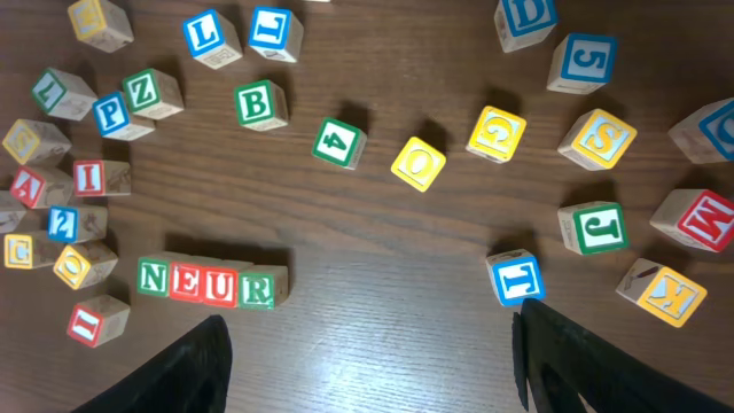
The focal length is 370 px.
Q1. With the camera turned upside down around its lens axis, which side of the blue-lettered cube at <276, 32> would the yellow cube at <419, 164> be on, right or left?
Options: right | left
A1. left

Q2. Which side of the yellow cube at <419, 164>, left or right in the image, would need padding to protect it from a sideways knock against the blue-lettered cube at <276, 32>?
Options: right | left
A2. left

